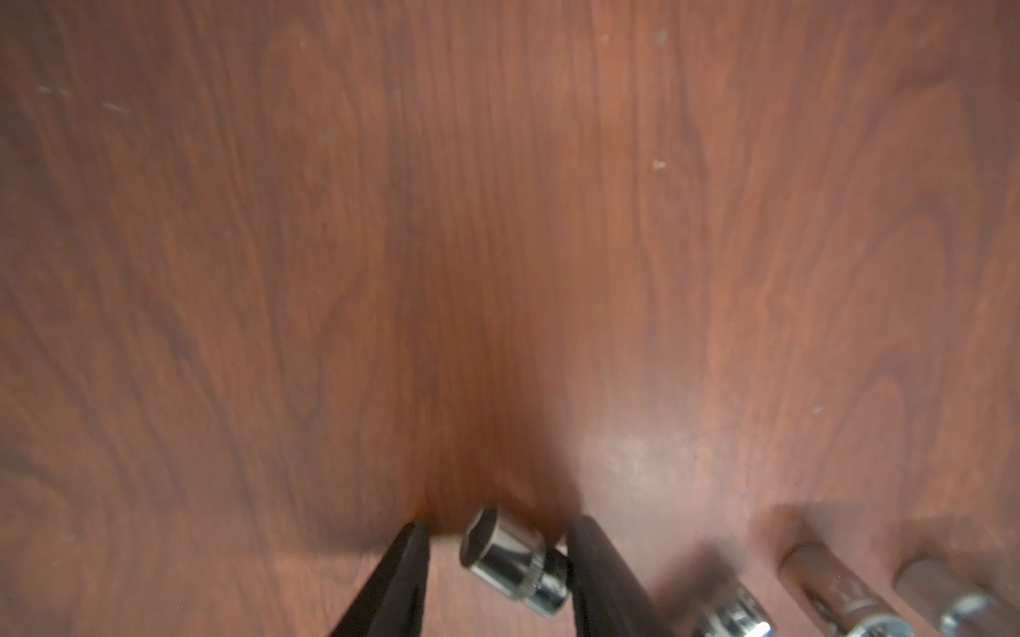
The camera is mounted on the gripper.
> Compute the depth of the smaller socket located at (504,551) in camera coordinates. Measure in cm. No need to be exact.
8 cm
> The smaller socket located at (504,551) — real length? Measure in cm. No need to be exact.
3 cm
